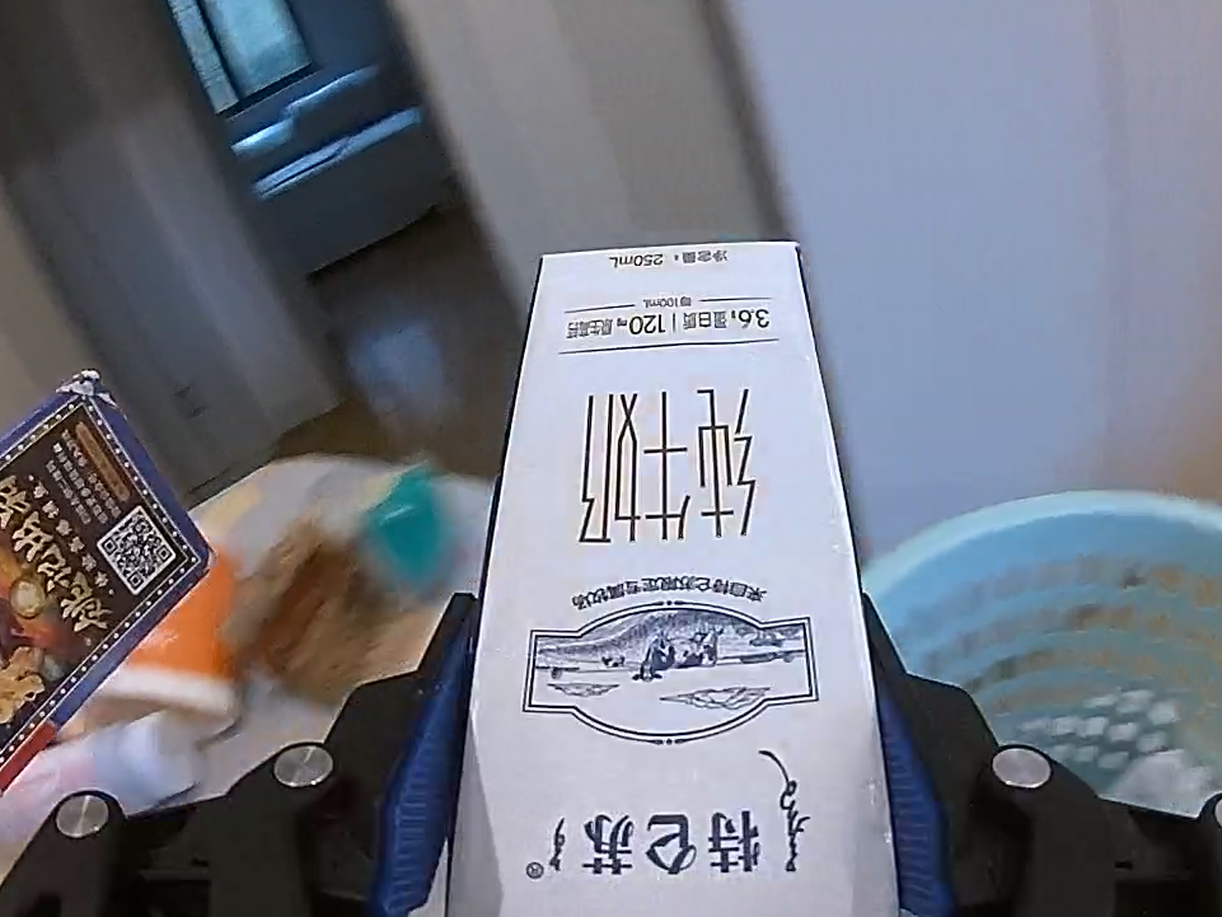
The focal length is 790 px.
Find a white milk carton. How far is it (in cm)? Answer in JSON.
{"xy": [669, 607], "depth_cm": 10.3}
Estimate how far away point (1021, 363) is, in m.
0.684
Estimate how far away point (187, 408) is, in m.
2.200
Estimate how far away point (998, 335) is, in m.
0.656
